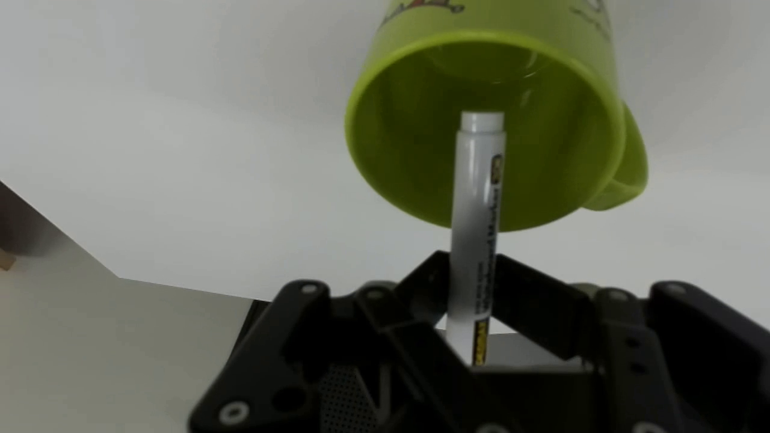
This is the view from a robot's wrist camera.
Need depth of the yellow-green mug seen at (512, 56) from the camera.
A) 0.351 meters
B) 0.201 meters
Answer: B
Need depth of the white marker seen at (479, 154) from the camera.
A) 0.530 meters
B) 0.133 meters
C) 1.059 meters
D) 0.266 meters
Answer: B
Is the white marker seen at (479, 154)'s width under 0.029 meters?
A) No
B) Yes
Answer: B
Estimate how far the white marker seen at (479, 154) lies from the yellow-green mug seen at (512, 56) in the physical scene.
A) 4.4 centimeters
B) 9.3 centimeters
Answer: B
